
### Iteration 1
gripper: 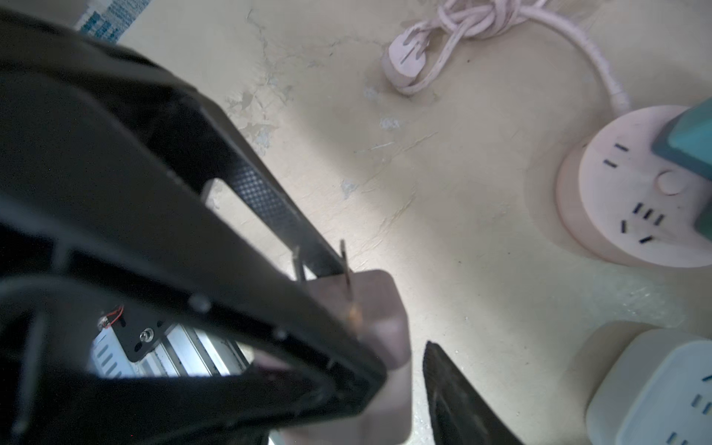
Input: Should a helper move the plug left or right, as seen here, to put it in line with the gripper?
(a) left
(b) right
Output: (a)
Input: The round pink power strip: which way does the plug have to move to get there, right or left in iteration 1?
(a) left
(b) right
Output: (b)

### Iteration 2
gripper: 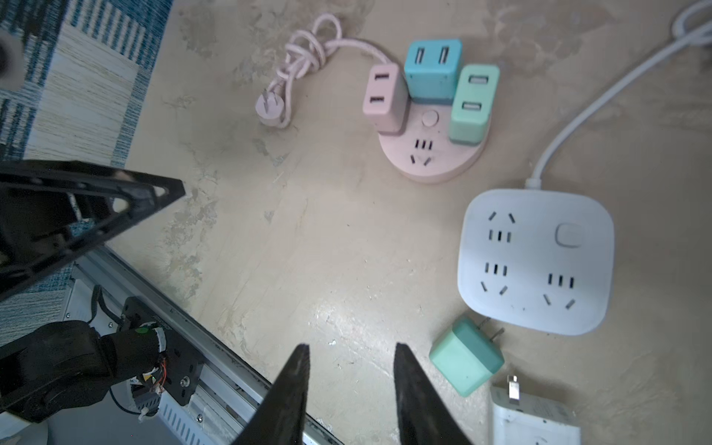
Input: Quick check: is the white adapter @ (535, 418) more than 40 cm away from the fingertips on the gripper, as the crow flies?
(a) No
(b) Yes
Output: (a)
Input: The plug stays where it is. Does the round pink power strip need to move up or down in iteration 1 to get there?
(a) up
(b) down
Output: (a)

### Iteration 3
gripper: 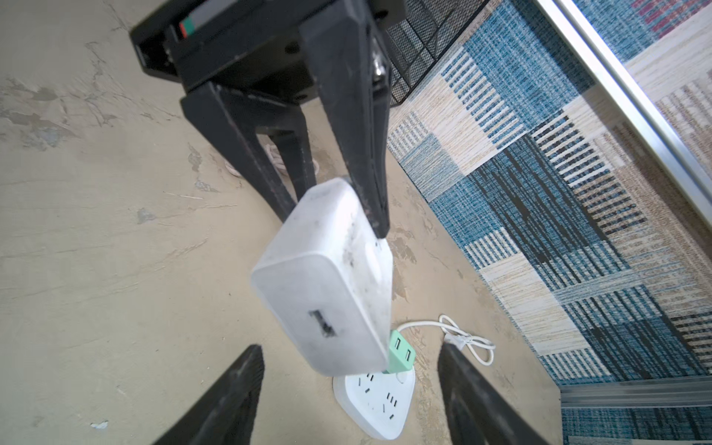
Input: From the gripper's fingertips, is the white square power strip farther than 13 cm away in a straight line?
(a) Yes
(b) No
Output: (a)
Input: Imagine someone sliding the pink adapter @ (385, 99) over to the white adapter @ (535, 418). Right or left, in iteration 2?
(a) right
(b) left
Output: (a)
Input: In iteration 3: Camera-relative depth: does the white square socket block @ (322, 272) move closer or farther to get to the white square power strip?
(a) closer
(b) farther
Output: (b)
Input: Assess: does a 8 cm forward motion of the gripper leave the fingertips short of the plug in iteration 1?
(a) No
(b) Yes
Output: (b)
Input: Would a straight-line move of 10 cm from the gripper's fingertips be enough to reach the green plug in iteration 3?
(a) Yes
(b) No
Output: (b)
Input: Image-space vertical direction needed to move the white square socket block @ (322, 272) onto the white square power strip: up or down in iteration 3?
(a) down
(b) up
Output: (a)
